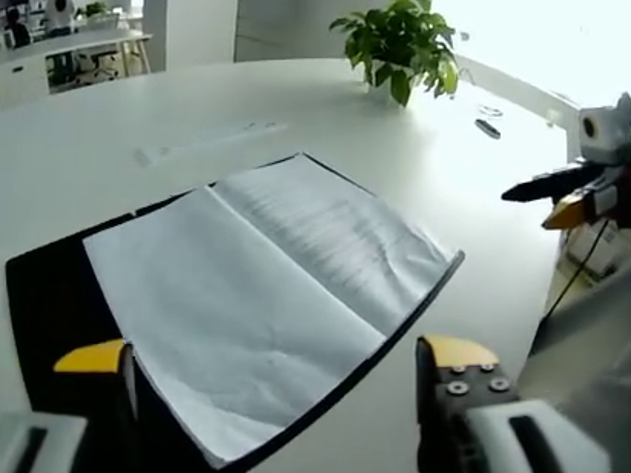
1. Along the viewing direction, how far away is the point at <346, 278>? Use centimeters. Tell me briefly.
The point at <346, 278> is at a depth of 33.4 centimeters.
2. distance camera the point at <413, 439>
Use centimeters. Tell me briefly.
The depth of the point at <413, 439> is 22.0 centimeters.
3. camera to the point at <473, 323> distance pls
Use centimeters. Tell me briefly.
Along the camera's viewing axis, the point at <473, 323> is 32.1 centimeters out.
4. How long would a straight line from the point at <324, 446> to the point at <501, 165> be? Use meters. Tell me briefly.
From the point at <324, 446> to the point at <501, 165> it is 0.729 meters.
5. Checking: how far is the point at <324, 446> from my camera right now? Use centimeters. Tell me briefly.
Looking through the camera, the point at <324, 446> is about 21.0 centimeters away.
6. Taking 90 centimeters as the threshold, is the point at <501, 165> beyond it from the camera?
no
